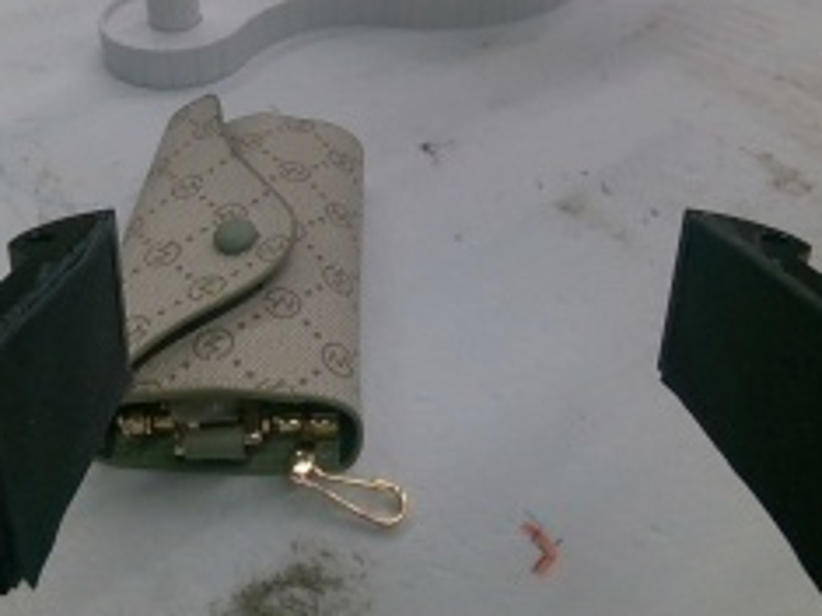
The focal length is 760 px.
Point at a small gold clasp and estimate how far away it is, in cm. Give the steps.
Position in the image: (309, 477)
Edge pixels: (290, 470), (409, 512)
Apparent size = √((409 - 290)² + (512 - 470)²) = 126 px
Actual size ≈ 2.6 cm
Distance = focal length · actual size / apparent size = 760 · 2.6 / 126 = 15.7 cm
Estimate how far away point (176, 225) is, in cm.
18.3
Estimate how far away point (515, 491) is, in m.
0.16
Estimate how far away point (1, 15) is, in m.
0.32
